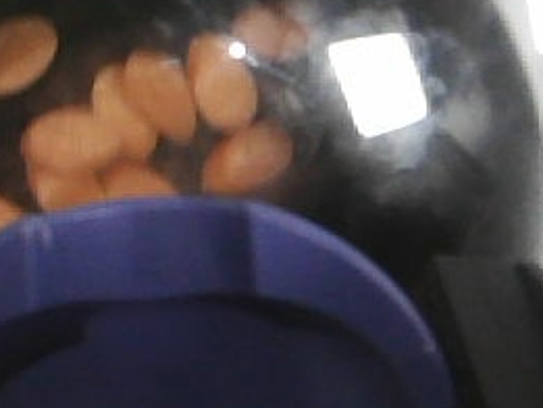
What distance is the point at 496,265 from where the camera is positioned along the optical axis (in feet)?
0.372

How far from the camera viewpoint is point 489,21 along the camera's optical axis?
0.279 m

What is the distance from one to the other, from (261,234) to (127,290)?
13mm

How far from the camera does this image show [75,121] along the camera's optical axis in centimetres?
26.2

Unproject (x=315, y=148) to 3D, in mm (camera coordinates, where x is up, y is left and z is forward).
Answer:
(15, -12, 273)

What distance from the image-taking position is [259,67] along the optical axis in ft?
0.884

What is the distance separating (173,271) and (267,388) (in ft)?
0.048

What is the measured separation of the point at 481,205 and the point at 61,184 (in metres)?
0.112

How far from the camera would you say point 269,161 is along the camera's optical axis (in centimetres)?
27.2

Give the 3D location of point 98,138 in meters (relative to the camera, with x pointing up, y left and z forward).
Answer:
(0.017, 0.045, 0.263)

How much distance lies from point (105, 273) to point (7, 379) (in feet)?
0.044

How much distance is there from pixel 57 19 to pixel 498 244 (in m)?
0.133

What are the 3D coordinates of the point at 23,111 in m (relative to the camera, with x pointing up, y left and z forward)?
(0.024, 0.065, 0.261)

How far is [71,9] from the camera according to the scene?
0.260m

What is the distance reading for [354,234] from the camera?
0.276 meters

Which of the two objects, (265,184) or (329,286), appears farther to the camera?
(265,184)

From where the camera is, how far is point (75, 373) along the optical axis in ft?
0.302

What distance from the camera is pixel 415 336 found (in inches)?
3.81

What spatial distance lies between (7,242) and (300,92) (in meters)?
0.189

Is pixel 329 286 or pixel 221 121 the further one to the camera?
pixel 221 121
